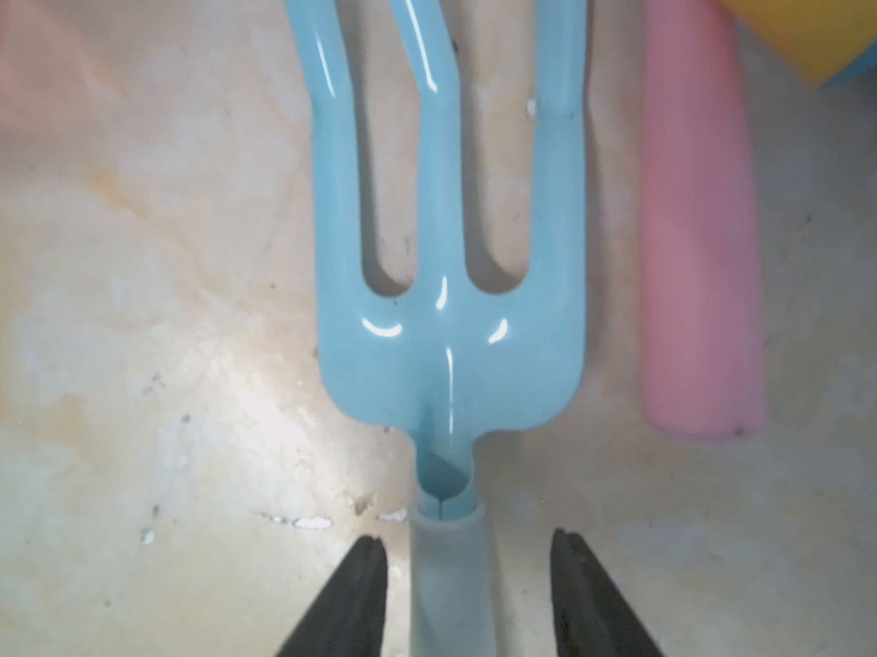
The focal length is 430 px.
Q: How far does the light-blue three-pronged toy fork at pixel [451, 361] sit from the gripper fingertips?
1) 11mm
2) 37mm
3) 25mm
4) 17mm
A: 2) 37mm
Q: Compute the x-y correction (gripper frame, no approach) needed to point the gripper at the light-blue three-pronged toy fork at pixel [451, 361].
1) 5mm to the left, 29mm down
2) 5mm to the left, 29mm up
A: 2) 5mm to the left, 29mm up
